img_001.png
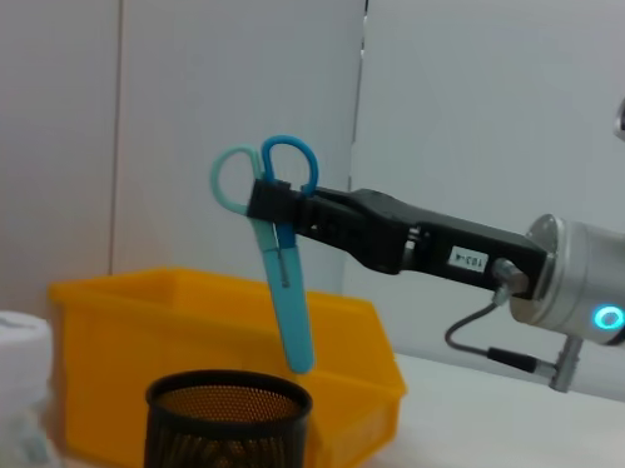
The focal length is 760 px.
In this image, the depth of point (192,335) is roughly 47.5 cm.
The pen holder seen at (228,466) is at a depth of 34.5 cm.
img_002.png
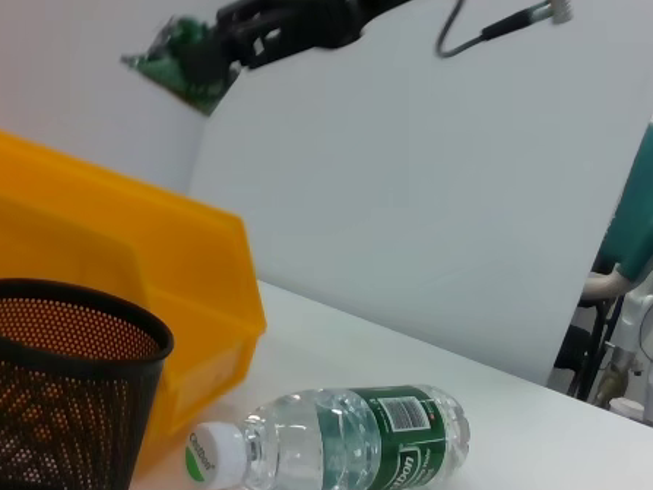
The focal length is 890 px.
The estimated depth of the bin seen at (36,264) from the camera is 43.1 cm.
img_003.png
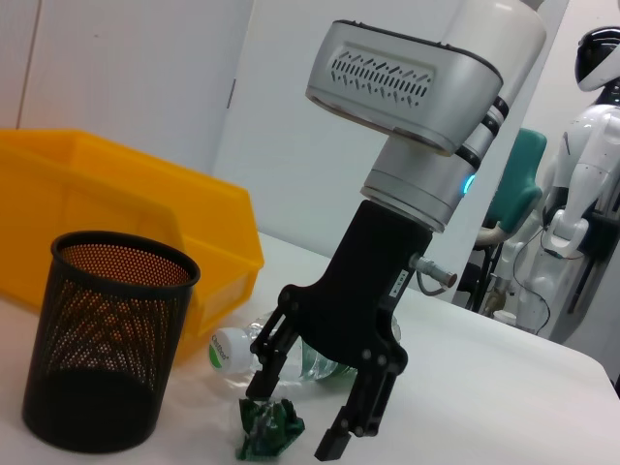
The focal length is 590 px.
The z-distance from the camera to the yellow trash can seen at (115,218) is 42.2 cm.
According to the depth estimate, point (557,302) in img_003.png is 202.9 cm from the camera.
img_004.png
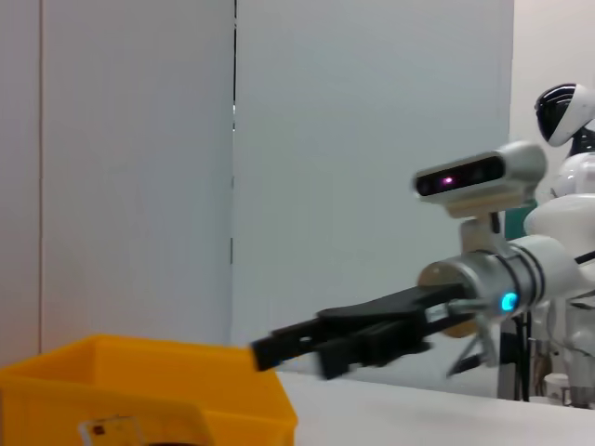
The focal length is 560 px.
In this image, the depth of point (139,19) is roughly 63.0 cm.
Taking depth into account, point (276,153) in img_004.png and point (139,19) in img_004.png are 29.8 cm apart.
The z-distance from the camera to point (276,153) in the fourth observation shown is 86.1 cm.
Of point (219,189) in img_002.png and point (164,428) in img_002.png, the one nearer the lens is point (164,428) in img_002.png.
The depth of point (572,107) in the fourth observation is 203.8 cm.
